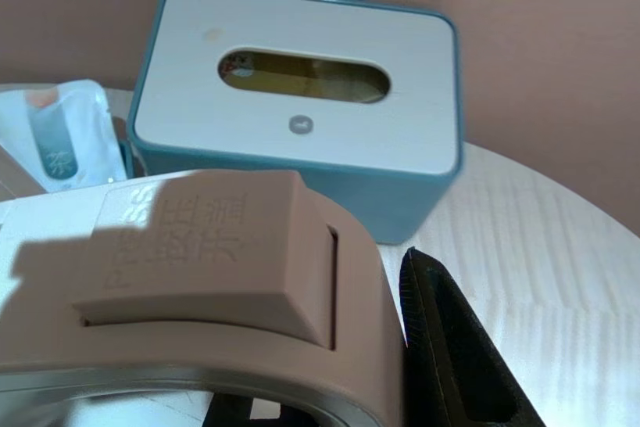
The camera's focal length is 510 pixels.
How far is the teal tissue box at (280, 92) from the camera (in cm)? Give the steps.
True size ≈ 16.9 cm
Edges: (145, 54), (461, 143)
Size in pixels = sqrt((461 - 145)^2 + (143 - 54)^2) = 328 px
Distance = focal length * true size / size in pixels = 510 * 16.9 / 328 = 26.3 cm
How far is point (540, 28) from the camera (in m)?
0.296
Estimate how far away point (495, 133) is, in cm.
38.4
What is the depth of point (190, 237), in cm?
7.5
